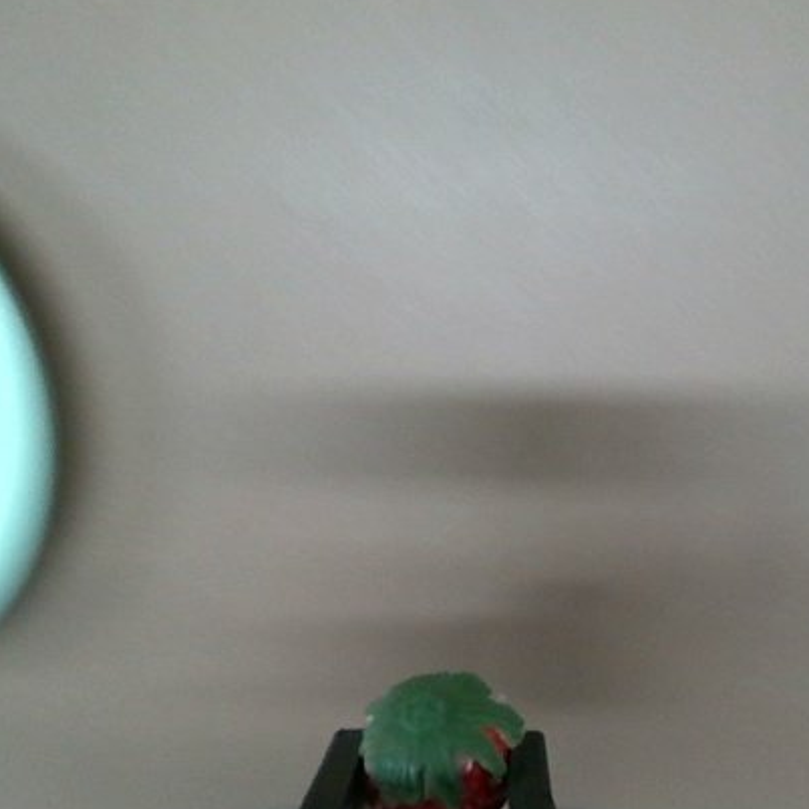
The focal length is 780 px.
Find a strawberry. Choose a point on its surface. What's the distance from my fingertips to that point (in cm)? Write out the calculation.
Where the fingertips would meet: at (436, 776), depth ≈ 16.4 cm
Strawberry: at (441, 739), depth ≈ 14.4 cm
Forward = object depth - fingertip depth = 14.4 - 16.4 = -2.0 cm
Right of the fingertips ≈ 0.2 cm
Down from the fingertips ≈ -1.5 cm
Straight-line distance = √(forward² + right² + down²) = √((-2.0)² + 0.2² + (-1.5)²) = 2.5 cm
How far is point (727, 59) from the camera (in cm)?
22.8
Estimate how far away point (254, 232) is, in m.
0.25
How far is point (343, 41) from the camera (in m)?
0.23
